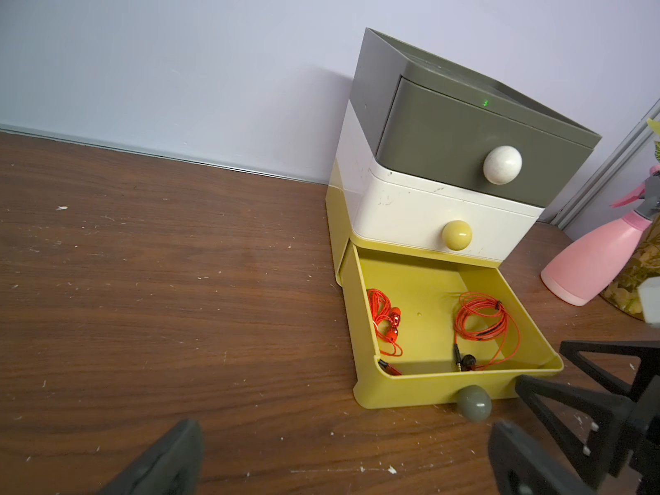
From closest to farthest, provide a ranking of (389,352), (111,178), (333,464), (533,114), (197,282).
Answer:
(333,464)
(533,114)
(389,352)
(197,282)
(111,178)

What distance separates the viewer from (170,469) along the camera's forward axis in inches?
3.01

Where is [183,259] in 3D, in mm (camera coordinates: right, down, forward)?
(-157, 14, 315)

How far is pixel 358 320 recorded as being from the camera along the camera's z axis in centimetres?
25.6

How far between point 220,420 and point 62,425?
9.5cm

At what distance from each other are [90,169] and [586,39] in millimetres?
779

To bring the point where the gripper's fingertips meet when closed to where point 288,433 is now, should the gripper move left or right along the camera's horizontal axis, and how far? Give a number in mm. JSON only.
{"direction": "left", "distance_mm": 39}

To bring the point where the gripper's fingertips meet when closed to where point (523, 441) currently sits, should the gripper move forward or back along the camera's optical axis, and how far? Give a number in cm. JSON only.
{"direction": "back", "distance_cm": 1.9}

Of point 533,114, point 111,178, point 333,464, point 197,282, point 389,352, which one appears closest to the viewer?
point 333,464

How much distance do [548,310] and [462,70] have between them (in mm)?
358

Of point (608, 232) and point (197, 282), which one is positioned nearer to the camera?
point (197, 282)

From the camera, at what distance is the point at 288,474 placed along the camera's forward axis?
0.19 meters

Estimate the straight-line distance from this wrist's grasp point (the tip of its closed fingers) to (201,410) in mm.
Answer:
166

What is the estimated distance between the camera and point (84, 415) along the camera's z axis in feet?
0.63

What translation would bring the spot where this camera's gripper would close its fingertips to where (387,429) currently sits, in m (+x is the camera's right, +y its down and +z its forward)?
(0.042, 0.088, 0.134)

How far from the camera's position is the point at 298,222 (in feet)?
1.36

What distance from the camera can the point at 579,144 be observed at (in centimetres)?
24.1

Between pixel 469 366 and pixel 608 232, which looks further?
pixel 608 232

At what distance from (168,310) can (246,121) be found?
1.024ft

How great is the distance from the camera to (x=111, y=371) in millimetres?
217

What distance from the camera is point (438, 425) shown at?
236mm

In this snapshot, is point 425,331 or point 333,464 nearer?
point 333,464

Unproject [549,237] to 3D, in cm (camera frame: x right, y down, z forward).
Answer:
(52.7, -2.2, 62.6)

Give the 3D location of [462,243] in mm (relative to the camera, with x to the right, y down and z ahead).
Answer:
(135, -2, 272)

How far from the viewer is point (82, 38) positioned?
1.268 feet

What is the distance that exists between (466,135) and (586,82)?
0.50 meters

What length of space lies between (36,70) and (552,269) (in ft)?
2.60
